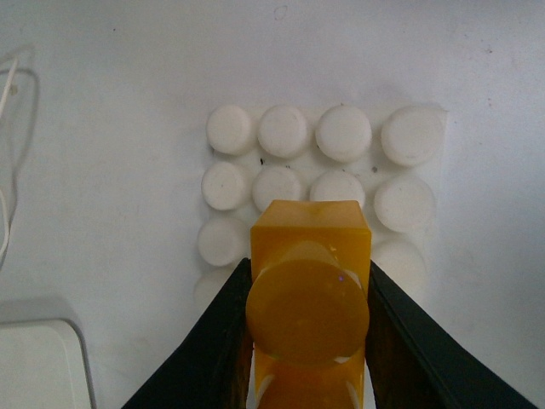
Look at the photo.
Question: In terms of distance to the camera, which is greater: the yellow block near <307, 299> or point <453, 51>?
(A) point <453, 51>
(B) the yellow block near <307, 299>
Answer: (A) point <453, 51>

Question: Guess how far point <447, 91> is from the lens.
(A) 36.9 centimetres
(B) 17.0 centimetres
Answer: (B) 17.0 centimetres

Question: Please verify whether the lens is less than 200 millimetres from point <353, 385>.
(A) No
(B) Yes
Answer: (B) Yes

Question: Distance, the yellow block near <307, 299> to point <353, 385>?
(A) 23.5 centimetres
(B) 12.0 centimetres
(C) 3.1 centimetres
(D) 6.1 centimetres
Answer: (C) 3.1 centimetres

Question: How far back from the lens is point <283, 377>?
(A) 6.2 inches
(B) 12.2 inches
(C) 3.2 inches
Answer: (C) 3.2 inches

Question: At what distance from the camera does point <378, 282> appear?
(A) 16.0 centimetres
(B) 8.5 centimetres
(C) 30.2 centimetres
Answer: (B) 8.5 centimetres

